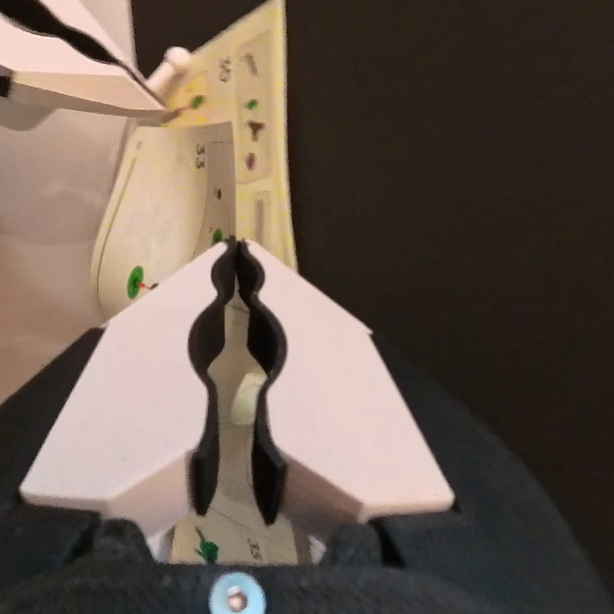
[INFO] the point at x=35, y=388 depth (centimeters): 7.5
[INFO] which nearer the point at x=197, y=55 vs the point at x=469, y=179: point at x=469, y=179
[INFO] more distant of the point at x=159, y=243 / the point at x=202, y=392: point at x=159, y=243
